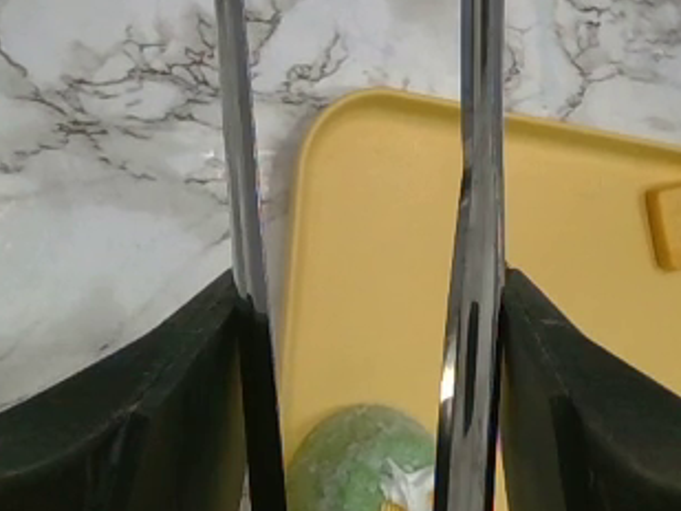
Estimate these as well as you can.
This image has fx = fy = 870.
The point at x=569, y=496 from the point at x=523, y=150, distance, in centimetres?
Estimated: 27.8 cm.

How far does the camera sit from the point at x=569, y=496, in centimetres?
7.9 cm or so.

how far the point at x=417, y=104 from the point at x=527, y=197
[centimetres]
It's about 6.2 cm.

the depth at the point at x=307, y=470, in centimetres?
29.0 cm, roughly.

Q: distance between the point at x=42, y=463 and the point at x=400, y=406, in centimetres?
About 25.1 cm, straight-line.

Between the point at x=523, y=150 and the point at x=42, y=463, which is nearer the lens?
The point at x=42, y=463, I think.

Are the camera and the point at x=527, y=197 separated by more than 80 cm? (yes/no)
No.

